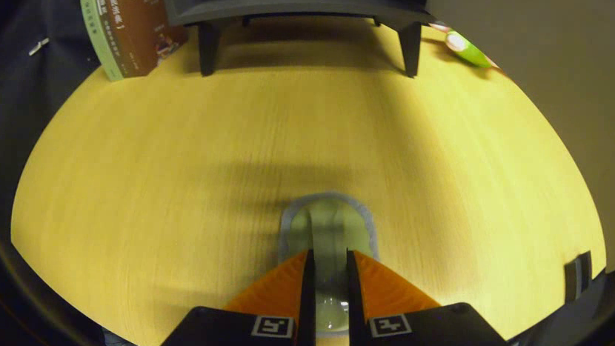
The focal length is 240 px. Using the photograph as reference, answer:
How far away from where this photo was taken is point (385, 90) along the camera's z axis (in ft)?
1.020

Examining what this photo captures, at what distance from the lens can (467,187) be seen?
220 mm

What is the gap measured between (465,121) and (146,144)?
1.449 feet

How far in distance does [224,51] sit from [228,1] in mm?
145

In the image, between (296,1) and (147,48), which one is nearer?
(296,1)

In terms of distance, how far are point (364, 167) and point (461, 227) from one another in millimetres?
123

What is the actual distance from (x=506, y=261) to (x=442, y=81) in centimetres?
33.1

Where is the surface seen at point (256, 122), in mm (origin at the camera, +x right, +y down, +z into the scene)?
(-63, -68, 281)

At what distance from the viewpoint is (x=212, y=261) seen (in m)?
0.198

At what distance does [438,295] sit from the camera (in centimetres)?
16.4

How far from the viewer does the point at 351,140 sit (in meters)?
0.260

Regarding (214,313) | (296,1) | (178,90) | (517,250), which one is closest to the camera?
(214,313)

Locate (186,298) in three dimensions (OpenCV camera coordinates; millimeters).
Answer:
(-116, 136, 178)

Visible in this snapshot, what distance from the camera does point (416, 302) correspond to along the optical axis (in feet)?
0.275

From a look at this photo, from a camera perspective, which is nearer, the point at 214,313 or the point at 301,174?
the point at 214,313

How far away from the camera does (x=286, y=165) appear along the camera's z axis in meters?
0.246

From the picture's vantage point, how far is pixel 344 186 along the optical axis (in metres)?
0.229

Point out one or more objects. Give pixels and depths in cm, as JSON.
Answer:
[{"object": "grey cabinet", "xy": [303, 1], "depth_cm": 23.1}, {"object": "wooden table", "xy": [163, 160], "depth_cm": 26.0}]
